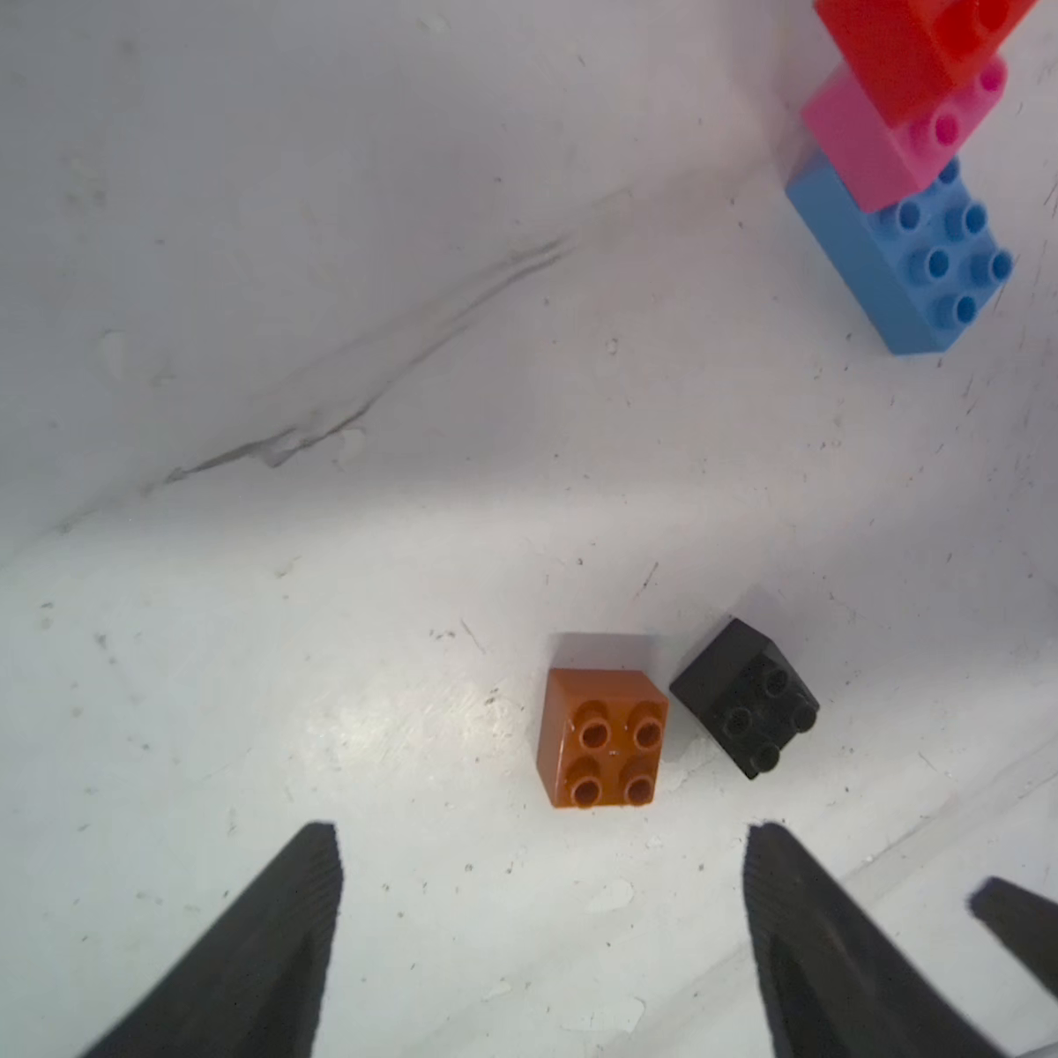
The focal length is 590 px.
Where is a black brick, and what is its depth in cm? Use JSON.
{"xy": [748, 701], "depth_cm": 17.9}
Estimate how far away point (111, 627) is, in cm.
14.8
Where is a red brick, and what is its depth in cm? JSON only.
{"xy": [909, 44], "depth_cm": 12.0}
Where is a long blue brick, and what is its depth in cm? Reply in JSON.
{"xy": [927, 267], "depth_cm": 16.3}
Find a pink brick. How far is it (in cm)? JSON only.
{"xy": [881, 137], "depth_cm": 13.9}
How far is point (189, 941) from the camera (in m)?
0.17
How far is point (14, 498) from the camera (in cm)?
13.8
